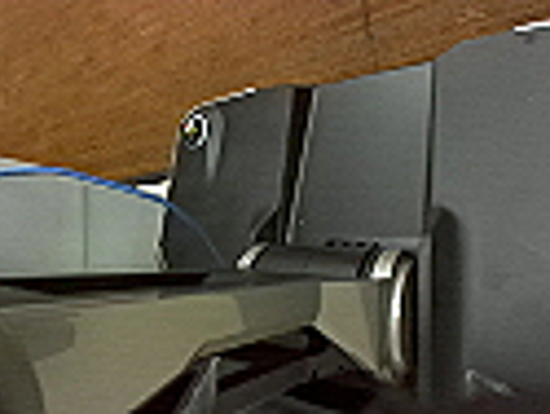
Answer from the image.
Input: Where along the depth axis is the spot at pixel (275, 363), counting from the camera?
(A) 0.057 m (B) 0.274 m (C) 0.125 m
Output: B
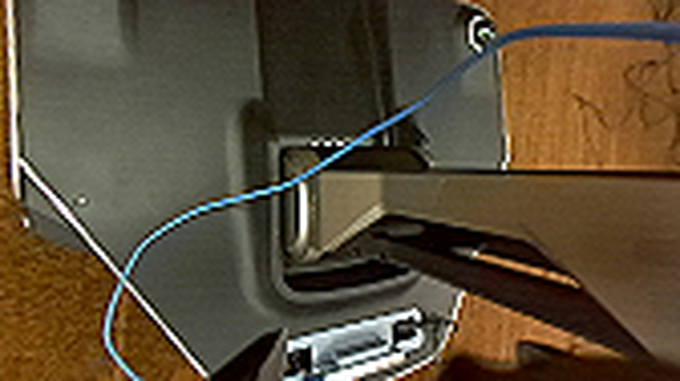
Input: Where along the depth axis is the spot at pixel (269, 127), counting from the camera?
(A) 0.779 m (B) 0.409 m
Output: B
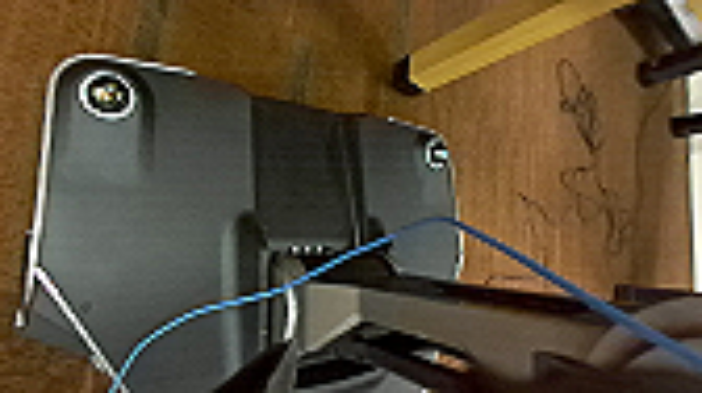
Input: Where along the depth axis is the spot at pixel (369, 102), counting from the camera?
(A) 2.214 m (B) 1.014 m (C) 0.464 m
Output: B
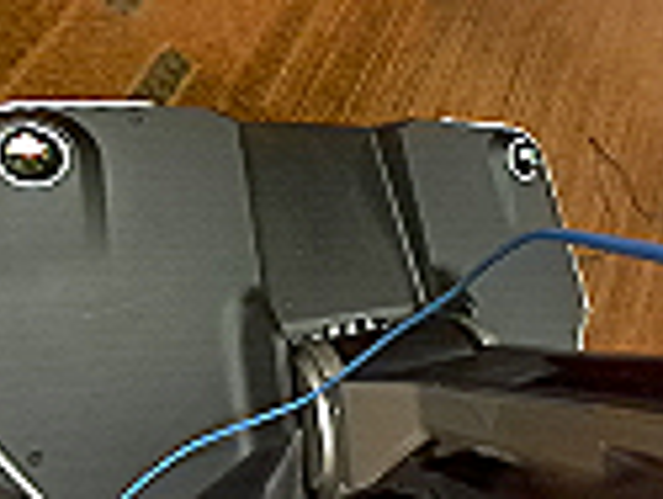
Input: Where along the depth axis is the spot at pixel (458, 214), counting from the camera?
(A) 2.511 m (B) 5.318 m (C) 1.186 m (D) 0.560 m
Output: D
